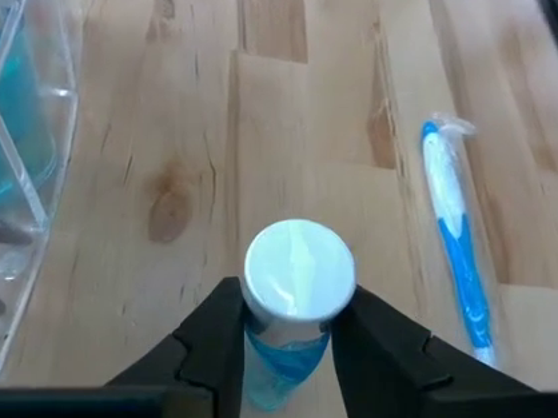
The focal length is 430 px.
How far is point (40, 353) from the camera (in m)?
0.153
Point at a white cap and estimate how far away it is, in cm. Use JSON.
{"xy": [299, 259], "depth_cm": 9.0}
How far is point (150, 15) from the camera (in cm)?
23.3
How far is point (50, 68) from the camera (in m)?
0.202
